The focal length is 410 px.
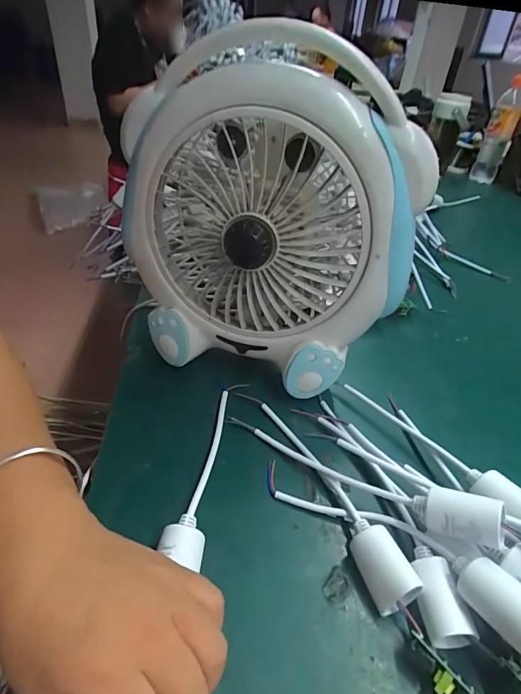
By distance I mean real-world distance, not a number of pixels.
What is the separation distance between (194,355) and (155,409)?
0.07 metres

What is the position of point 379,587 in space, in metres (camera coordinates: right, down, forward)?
(0.073, 0.148, 0.248)

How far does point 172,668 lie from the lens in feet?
0.59

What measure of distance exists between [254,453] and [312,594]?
0.11 metres

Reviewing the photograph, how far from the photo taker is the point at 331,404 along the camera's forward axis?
38.7cm

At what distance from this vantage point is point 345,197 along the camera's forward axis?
0.29 m

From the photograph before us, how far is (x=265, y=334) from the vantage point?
375 millimetres

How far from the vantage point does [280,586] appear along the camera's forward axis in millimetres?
260

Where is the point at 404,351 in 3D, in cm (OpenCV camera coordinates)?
(16.5, 0.5, 46.4)

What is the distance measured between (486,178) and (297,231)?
97.1 centimetres

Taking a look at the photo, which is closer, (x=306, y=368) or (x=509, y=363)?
(x=306, y=368)

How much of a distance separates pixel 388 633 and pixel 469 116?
116.0cm

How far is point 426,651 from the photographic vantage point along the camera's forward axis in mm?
224

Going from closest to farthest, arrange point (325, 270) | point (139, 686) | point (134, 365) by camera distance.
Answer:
1. point (139, 686)
2. point (325, 270)
3. point (134, 365)

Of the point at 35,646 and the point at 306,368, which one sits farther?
the point at 306,368

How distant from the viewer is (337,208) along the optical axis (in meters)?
0.30

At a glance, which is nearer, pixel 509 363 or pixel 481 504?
pixel 481 504

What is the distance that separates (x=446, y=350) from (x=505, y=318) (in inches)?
6.70

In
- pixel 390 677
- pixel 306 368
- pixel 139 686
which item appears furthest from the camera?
pixel 306 368

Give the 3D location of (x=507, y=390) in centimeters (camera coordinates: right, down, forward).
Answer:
(25.2, 4.5, 41.5)

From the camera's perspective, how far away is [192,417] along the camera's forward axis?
0.36m

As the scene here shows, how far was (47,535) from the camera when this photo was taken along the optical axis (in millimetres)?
201

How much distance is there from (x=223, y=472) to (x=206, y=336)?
134mm
